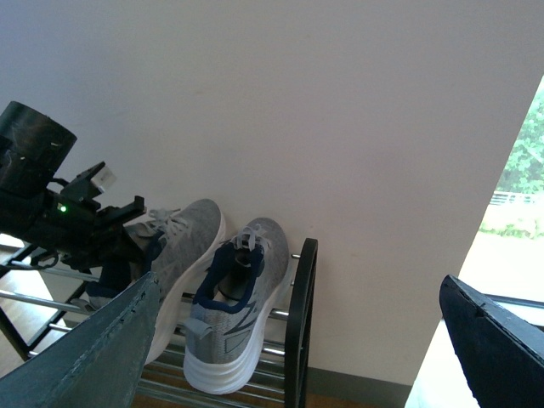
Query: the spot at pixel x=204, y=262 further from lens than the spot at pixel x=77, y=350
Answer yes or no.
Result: Yes
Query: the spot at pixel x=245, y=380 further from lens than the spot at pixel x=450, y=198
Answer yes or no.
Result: No
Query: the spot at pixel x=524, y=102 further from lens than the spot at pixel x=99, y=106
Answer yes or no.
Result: No
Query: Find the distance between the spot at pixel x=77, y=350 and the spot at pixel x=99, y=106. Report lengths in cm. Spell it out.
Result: Fifty-six centimetres
